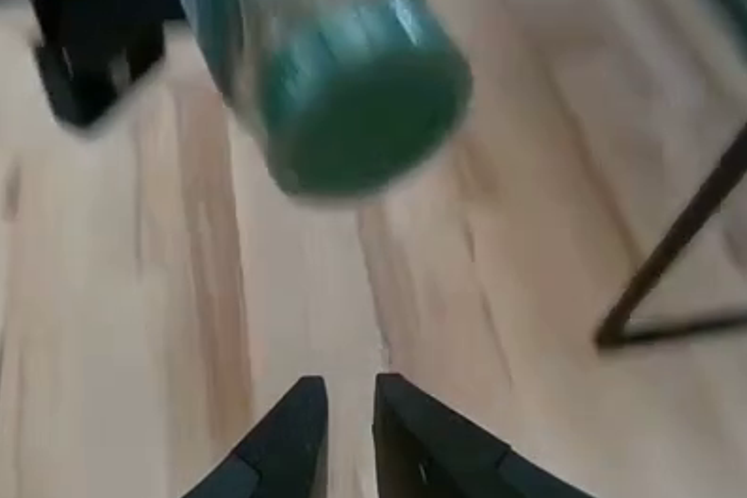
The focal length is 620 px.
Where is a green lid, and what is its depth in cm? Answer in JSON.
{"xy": [366, 72], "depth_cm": 10.3}
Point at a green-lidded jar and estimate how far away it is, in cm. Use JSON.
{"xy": [329, 49], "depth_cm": 10.4}
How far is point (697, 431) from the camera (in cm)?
28.2
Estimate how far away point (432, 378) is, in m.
0.304
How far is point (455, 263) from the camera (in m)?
0.337
